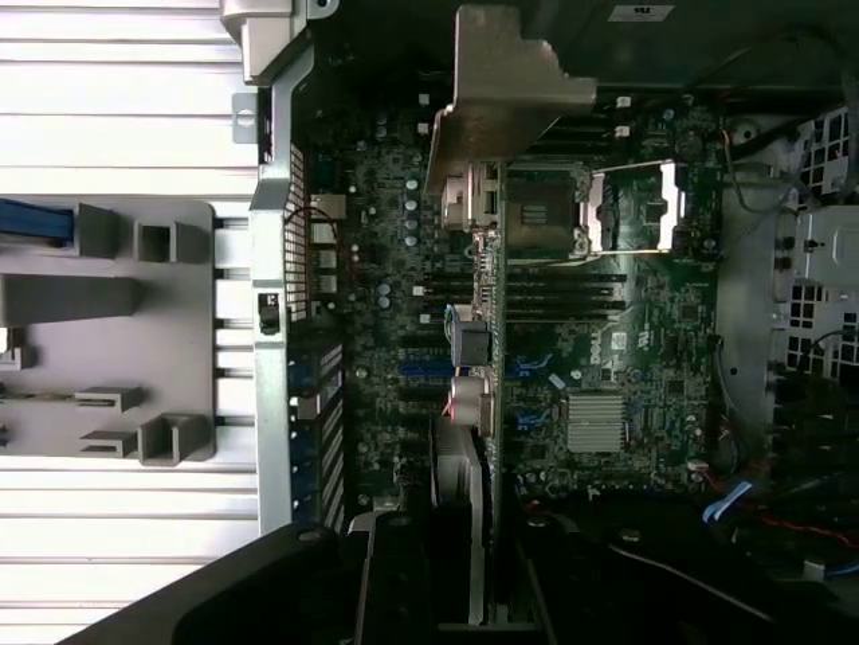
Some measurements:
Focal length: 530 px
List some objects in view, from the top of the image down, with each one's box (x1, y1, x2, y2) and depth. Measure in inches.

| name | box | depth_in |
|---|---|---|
| green computer motherboard | [313, 105, 722, 508] | 16.0 |
| blue plastic part | [0, 199, 75, 245] | 13.0 |
| blue plastic part | [513, 353, 553, 376] | 15.6 |
| blue plastic part | [397, 360, 455, 378] | 15.9 |
| blue plastic part | [287, 363, 313, 387] | 11.5 |
| silver heat sink | [568, 392, 625, 453] | 15.9 |
| blue plastic part | [517, 408, 552, 429] | 15.6 |
| blue plastic part | [290, 430, 318, 464] | 11.7 |
| blue plastic part | [291, 462, 318, 499] | 11.7 |
| blue plastic part | [702, 481, 753, 523] | 12.6 |
| blue plastic part | [293, 494, 319, 523] | 11.8 |

